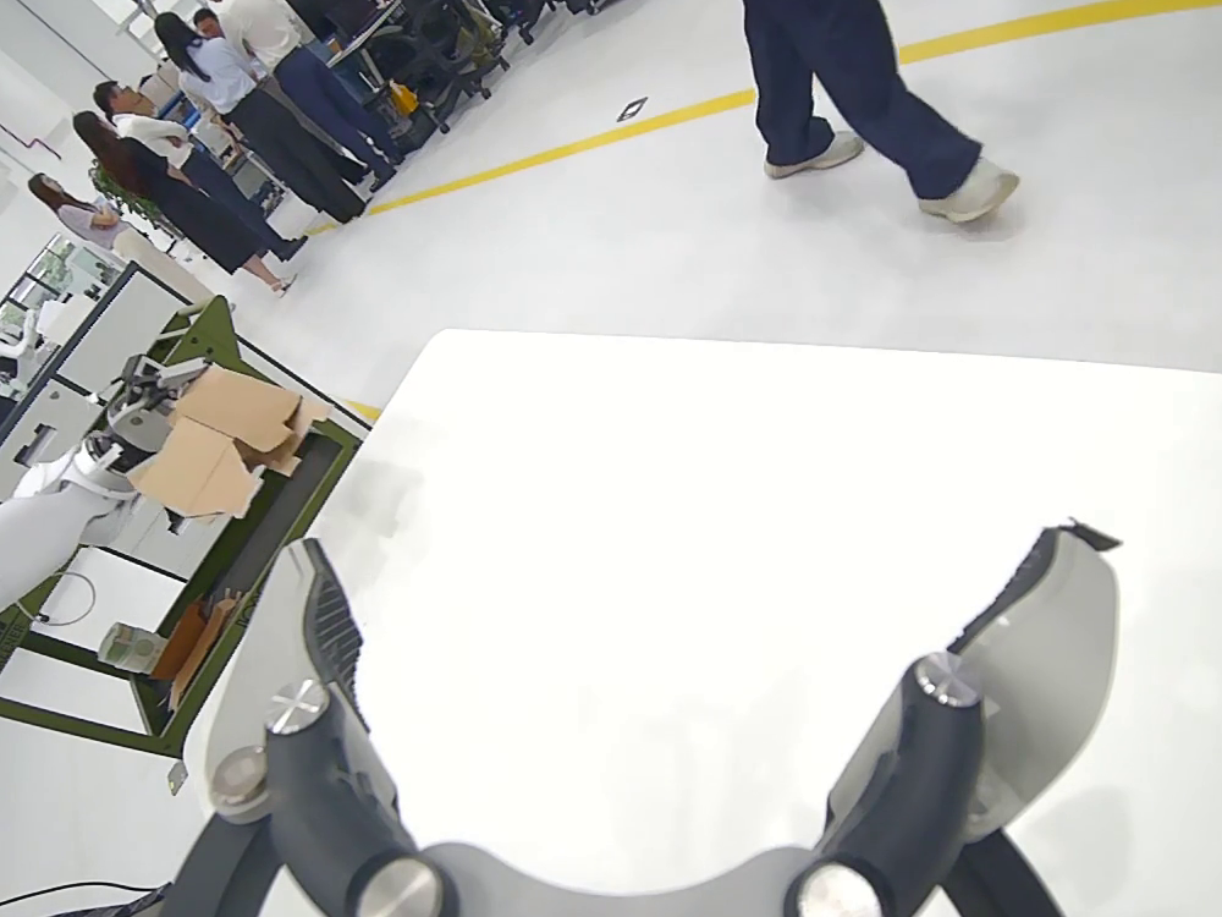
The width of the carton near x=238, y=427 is 0.10 m.
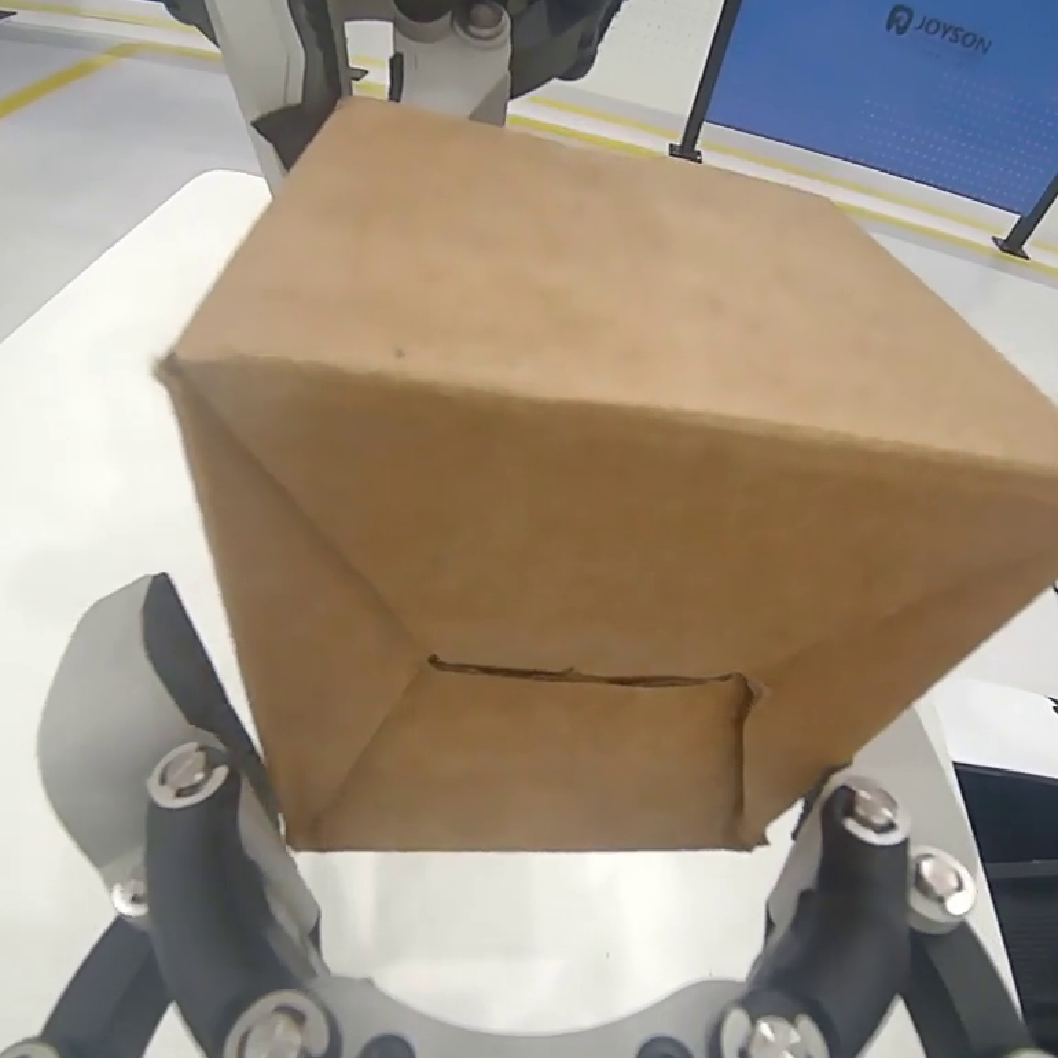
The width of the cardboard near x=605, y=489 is 0.09 m.
